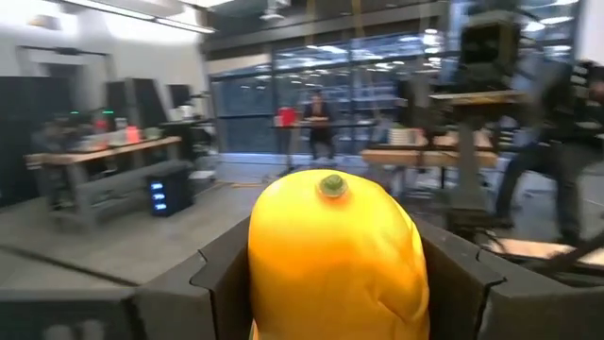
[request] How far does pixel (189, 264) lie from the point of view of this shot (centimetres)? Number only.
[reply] 6.8
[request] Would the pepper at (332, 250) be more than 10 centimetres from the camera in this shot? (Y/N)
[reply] N.
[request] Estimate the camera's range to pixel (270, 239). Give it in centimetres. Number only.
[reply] 7.4
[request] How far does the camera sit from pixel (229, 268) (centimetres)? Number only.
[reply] 6.8
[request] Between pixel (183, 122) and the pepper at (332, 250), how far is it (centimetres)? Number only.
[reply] 429.0
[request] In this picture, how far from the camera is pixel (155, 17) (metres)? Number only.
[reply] 4.026
